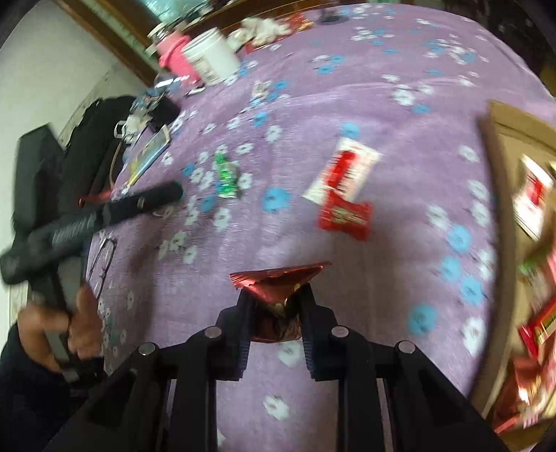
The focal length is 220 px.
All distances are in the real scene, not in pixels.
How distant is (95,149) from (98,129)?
140 mm

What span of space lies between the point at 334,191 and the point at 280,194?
0.052m

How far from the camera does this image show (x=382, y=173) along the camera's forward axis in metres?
0.175

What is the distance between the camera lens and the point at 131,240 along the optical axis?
285mm

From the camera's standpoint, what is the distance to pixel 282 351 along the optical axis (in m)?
0.152

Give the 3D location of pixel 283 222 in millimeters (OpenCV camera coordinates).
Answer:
(5, -3, 195)

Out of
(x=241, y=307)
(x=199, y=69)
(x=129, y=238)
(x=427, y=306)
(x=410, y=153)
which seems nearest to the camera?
(x=241, y=307)

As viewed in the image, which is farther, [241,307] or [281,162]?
[281,162]

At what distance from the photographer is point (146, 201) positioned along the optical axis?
0.144 metres

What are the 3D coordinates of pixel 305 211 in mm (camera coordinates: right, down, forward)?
(24, -13, 191)

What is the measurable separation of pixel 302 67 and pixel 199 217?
271mm

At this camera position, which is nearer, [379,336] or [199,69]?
[379,336]

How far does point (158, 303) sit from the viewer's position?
22.0 centimetres

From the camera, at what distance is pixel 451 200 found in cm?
14.2

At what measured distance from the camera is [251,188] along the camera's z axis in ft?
0.738

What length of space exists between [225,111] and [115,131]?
3.771 feet

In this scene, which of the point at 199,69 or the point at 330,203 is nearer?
the point at 330,203

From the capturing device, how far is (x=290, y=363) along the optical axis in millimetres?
146

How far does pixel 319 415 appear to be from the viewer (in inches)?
4.71

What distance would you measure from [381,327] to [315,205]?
0.114 m

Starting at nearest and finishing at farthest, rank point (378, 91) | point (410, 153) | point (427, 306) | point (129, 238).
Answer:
point (427, 306) < point (410, 153) < point (378, 91) < point (129, 238)

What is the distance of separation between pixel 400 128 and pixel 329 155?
82 millimetres

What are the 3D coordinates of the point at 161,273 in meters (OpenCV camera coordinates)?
(-0.139, 0.056, 0.235)
